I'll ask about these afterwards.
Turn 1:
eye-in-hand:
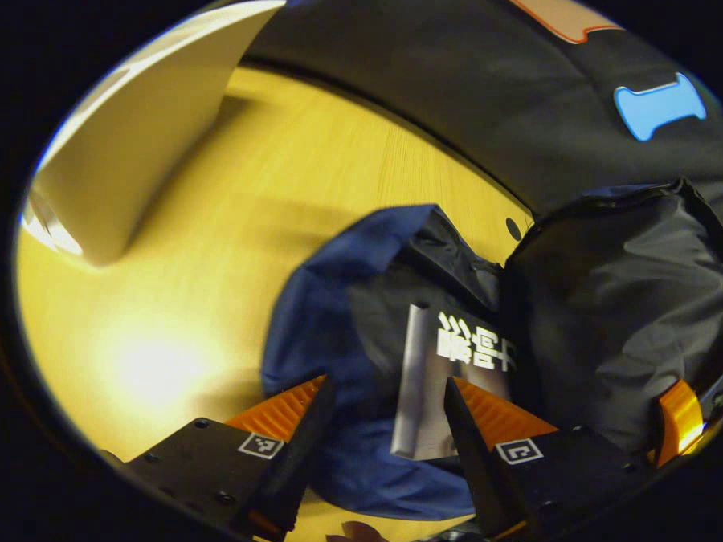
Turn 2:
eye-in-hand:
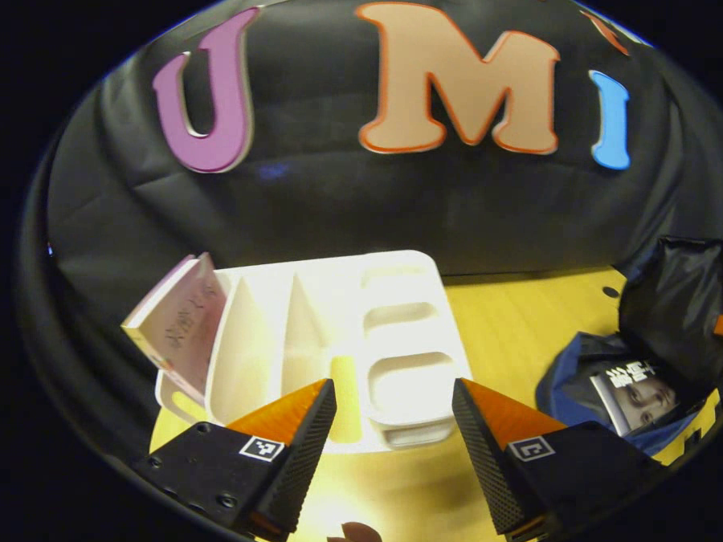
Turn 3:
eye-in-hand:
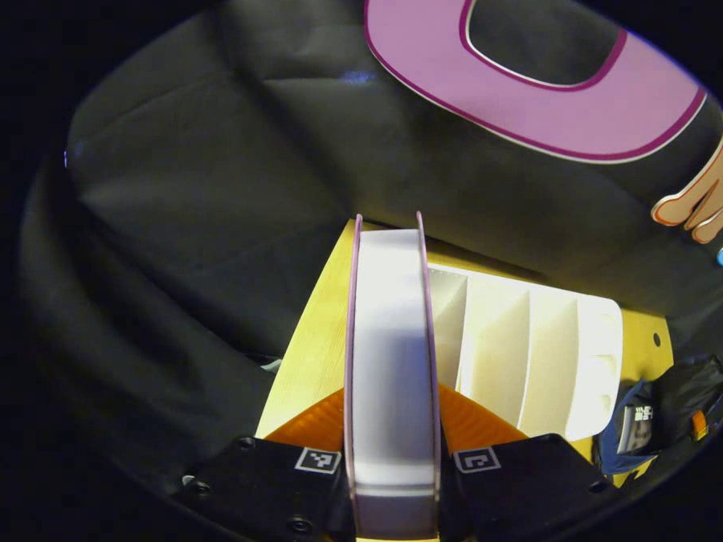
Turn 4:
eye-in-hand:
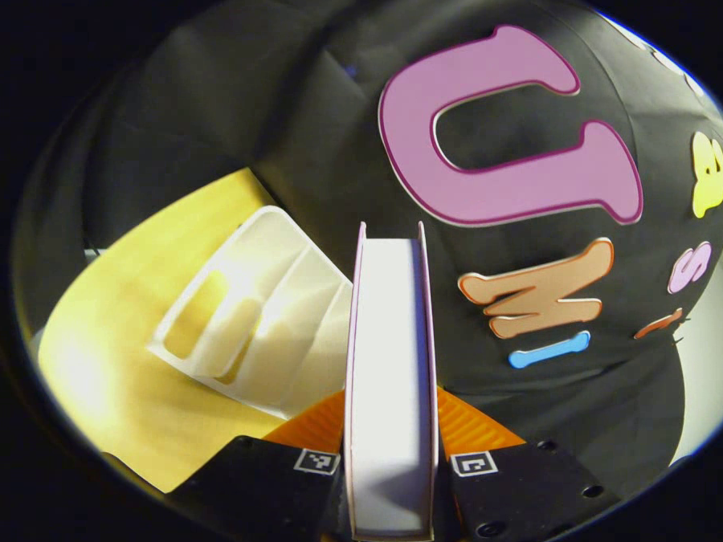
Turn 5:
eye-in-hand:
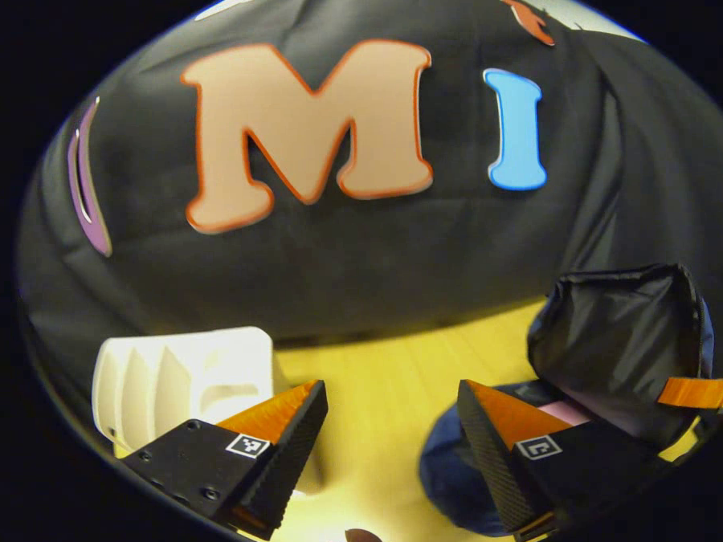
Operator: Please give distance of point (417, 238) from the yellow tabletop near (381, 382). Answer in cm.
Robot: roughly 29.7 cm
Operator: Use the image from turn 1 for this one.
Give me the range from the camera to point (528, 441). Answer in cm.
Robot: roughly 5.8 cm
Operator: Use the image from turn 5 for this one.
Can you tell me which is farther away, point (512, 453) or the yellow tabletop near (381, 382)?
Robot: the yellow tabletop near (381, 382)
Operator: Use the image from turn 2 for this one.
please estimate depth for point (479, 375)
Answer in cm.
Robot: roughly 34.8 cm
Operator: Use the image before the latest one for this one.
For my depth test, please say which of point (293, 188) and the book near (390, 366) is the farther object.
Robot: point (293, 188)
